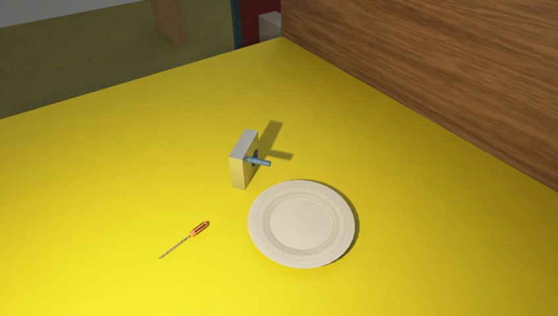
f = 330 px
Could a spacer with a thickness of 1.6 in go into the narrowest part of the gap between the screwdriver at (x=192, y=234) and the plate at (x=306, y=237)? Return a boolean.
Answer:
True
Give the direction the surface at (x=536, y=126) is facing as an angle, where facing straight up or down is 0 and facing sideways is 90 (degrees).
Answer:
~90 degrees
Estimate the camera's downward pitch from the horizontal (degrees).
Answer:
~43 degrees
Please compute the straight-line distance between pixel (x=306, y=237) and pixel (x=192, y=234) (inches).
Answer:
~9.6 in
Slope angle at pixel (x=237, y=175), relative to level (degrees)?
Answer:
~90 degrees
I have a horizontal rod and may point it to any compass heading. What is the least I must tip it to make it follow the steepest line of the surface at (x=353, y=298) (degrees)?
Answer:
~0 degrees
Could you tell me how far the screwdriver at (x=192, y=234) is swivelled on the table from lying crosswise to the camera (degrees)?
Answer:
~46 degrees
